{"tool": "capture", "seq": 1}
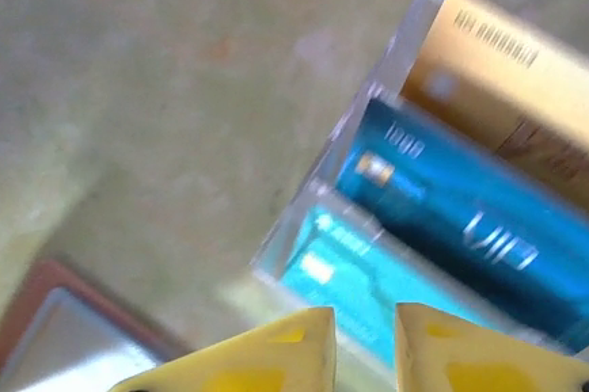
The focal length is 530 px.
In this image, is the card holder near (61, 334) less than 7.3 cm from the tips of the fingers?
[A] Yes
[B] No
[B] No
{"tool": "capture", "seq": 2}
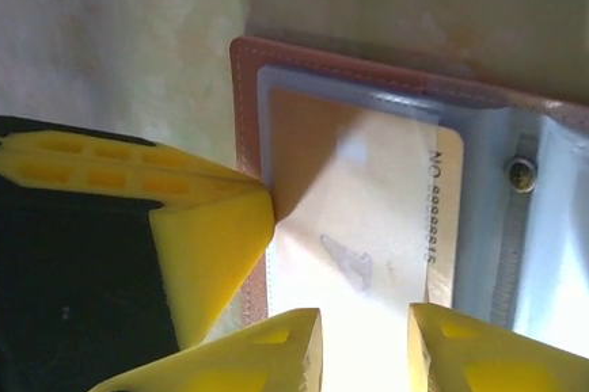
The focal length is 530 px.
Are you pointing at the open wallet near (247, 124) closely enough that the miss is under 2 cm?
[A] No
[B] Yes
[A] No
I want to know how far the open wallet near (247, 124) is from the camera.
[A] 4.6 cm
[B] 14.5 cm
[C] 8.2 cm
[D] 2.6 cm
[B] 14.5 cm
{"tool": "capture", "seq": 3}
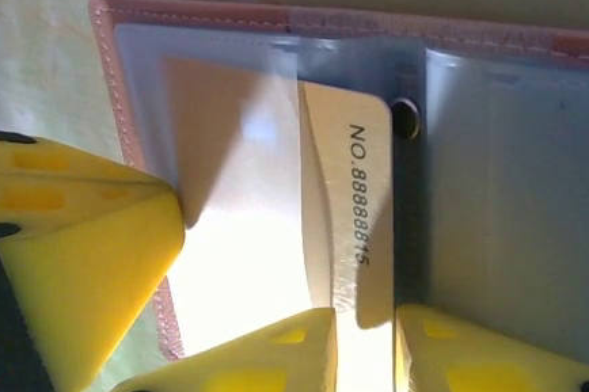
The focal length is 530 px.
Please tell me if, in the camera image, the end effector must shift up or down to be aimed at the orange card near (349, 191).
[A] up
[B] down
[A] up
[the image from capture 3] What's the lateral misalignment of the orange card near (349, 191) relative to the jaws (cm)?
0.3 cm left
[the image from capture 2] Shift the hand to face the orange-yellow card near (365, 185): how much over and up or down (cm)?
0.1 cm right, 1.1 cm up
